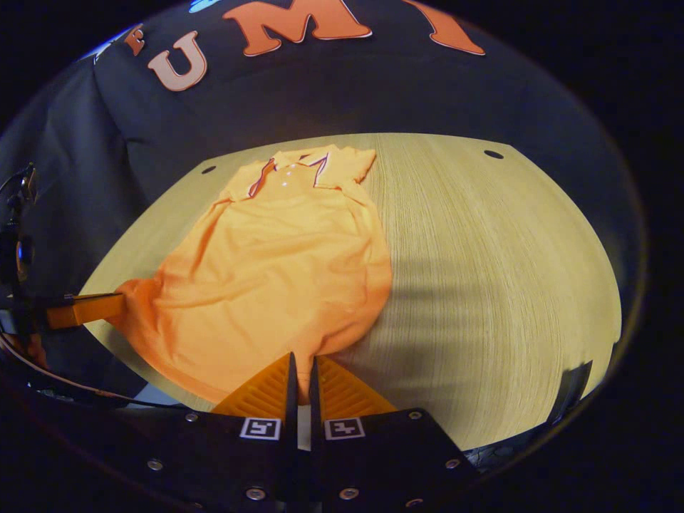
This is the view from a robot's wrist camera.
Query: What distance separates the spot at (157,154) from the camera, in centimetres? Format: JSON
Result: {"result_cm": 55.1}
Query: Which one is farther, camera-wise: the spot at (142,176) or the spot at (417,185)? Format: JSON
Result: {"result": "spot at (142,176)"}
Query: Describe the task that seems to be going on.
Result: Two grippers seem to be spreading out or folding a piece of clothing.
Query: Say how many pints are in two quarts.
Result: four pints
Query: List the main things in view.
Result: orange collared shirt, table, gripper fingers, another gripper, dark curtain, large letters
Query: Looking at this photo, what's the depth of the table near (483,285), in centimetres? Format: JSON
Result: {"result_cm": 20.5}
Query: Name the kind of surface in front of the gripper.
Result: a light wood-grain tabletop
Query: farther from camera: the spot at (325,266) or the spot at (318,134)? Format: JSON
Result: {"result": "spot at (318,134)"}
